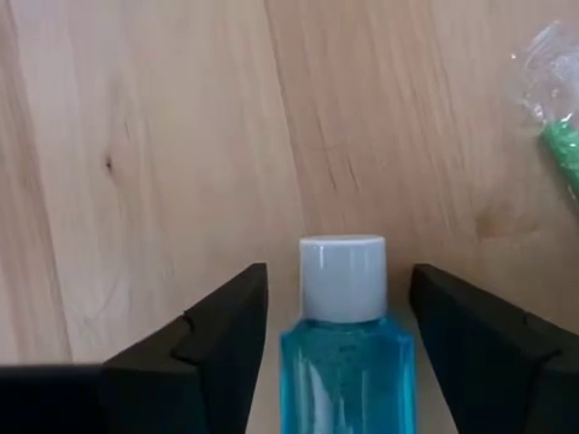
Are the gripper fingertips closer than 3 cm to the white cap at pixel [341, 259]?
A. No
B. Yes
B
